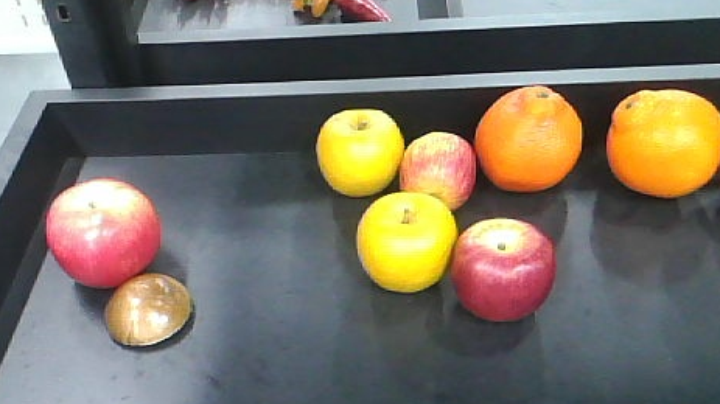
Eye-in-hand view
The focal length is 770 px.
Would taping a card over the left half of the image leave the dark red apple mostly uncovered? no
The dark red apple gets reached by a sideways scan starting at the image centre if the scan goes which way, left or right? left
